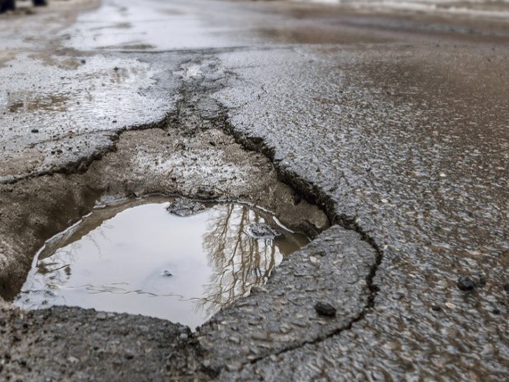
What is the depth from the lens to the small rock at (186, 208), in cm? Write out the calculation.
Edges: (169, 203), (202, 211)
Physical span across the line of sight ≈ 14.9 cm
Span in the image = √((202 − 169)² + (211 − 203)²) = 34 px
Focal length ≈ 660 px
Depth = focal length × physical span / span in the image = 660 × 14.9 / 34 = 289.2 cm
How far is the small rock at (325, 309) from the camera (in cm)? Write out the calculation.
Edges: (313, 307), (336, 311)
Physical span across the line of sight ≈ 6.1 cm
Span in the image = √((336 − 313)² + (311 − 307)²) = 23 px
Depth = focal length × physical span / span in the image = 660 × 6.1 / 23 = 175.0 cm
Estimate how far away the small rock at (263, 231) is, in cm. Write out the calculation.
Edges: (246, 231), (278, 232)
Physical span across the line of sight ≈ 12.5 cm
Span in the image = √((278 − 246)² + (232 − 231)²) = 32 px
Depth = focal length × physical span / span in the image = 660 × 12.5 / 32 = 257.8 cm
